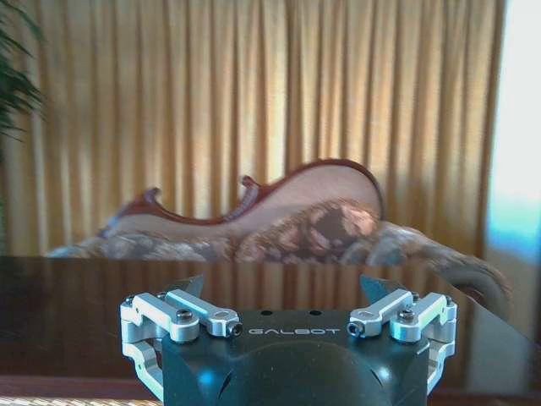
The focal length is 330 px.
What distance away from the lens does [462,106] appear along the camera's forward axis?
2450 mm

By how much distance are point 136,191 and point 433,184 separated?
2.257 meters

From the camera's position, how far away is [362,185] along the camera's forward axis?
1911 mm

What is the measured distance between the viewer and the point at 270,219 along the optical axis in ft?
6.204

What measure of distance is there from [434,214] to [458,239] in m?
0.280

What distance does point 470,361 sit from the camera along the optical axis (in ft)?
1.340

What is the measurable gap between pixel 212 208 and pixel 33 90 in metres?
1.353

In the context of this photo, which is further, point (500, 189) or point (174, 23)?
point (174, 23)

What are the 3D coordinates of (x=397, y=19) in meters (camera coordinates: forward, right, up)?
(2.382, 0.947, 1.348)

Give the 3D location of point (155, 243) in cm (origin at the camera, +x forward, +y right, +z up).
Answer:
(174.9, -59.3, -20.3)

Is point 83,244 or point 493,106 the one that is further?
point 493,106

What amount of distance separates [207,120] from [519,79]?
77.09 inches

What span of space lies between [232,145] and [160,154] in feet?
1.794

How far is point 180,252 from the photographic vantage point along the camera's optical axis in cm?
173.5

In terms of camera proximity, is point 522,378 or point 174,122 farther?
point 174,122

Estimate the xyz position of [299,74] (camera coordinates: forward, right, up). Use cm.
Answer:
(242.7, 23.9, 96.1)

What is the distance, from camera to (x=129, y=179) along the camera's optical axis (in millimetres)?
2517

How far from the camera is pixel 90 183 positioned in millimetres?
2523

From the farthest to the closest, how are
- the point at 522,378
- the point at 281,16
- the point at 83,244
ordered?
the point at 281,16
the point at 83,244
the point at 522,378

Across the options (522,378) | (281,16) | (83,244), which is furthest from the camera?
(281,16)

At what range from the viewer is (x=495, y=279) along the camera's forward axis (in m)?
1.097

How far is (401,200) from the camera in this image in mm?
2525

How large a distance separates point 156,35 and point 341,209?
1862mm
